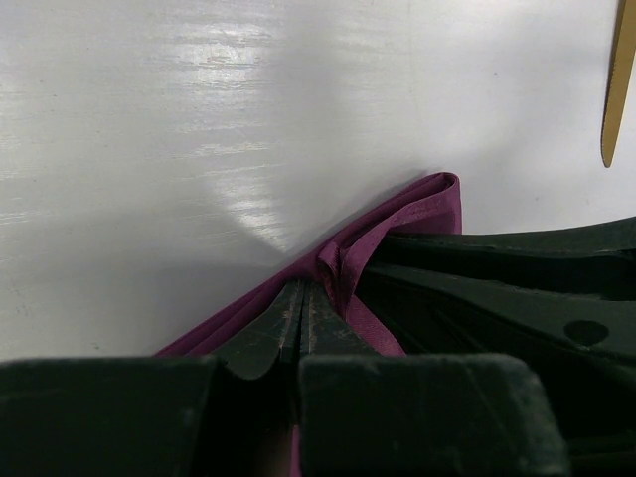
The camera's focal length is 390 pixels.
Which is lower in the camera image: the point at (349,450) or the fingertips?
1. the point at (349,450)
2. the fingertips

1

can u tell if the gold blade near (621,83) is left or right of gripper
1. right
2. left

1

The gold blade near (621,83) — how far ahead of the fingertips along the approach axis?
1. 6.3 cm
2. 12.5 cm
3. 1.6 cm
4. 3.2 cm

2

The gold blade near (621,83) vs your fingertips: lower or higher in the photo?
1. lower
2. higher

2

